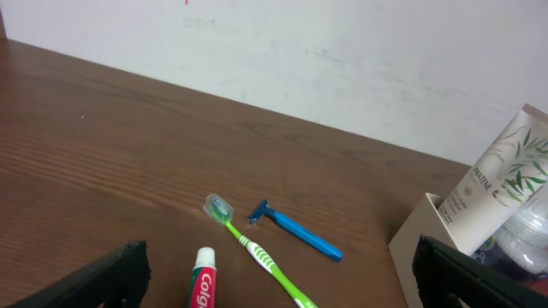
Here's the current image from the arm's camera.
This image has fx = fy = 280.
Input: Is the white tube at x=507, y=175 beyond where the jaws end up after a 10 centimetres advance along their pointing direction? Yes or no?
Output: Yes
Input: Please report the left/right offset of the blue razor handle at x=289, y=226 from the gripper.
Output: Roughly 1.6 centimetres right for the blue razor handle at x=289, y=226.
Input: How much should the claw move across and up or down to aim at the red toothpaste tube at x=204, y=270?
Output: Move 6.2 centimetres left and 12.3 centimetres down to align with the red toothpaste tube at x=204, y=270.
Input: In which direction and by how much should the end effector translate sideways to align with the toothbrush at x=217, y=209?
Output: Should be 6.6 centimetres left.
Input: Tool tip moves 13 centimetres along its heading. Still short of the red toothpaste tube at x=204, y=270 afterwards? Yes or no?
Output: No
Input: How big is the sideways gap from the hand to the white tube at x=507, y=175, and which way?
Output: Roughly 20.2 centimetres right for the white tube at x=507, y=175.
